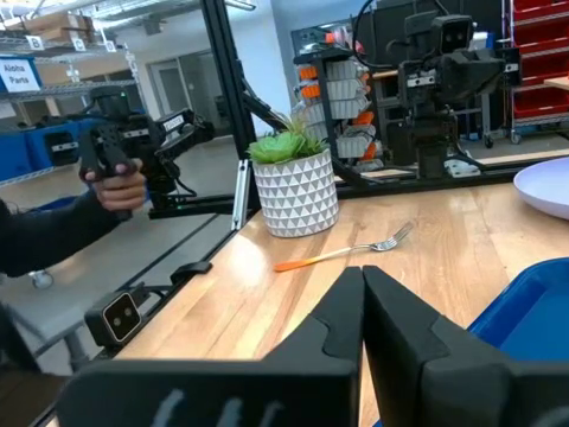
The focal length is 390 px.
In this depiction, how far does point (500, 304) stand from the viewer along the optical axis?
32.3 centimetres

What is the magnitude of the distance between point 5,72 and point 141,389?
3.875m

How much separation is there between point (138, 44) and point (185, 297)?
501.1cm

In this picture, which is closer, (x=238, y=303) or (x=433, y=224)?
(x=238, y=303)

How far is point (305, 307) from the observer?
42.6 cm

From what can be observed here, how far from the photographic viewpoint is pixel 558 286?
34.6 centimetres

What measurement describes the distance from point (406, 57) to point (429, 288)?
1.279 ft

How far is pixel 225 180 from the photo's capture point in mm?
841

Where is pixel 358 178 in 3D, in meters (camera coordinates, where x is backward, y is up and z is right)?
(-0.729, 0.067, 0.144)

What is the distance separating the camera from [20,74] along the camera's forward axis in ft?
10.527

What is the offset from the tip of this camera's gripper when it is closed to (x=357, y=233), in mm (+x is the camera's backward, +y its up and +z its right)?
(-479, -11, 93)

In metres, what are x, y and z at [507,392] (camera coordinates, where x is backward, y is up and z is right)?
(-0.033, -0.017, 0.021)

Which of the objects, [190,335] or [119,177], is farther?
[119,177]

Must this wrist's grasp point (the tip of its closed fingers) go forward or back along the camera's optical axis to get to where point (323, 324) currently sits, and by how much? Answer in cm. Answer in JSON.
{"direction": "back", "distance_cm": 3.8}

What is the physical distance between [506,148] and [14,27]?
4720 millimetres

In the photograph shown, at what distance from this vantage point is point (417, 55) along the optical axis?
57.5 centimetres

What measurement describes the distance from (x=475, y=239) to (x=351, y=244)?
169mm

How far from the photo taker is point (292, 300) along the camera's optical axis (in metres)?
0.447

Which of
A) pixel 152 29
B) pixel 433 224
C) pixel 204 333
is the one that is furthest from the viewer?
pixel 152 29

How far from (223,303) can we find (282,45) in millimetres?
4660

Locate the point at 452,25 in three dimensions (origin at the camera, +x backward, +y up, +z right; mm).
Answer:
(-514, 264, 235)

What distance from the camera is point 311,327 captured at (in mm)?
68

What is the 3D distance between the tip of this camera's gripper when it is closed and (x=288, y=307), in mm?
339

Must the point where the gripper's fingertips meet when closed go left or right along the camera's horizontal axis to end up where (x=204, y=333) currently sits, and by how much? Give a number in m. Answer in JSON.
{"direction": "left", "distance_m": 0.107}

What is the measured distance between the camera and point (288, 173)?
1.904 feet

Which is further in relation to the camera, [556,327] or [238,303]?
[238,303]

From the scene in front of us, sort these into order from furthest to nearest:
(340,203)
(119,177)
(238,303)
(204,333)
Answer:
(340,203)
(119,177)
(238,303)
(204,333)
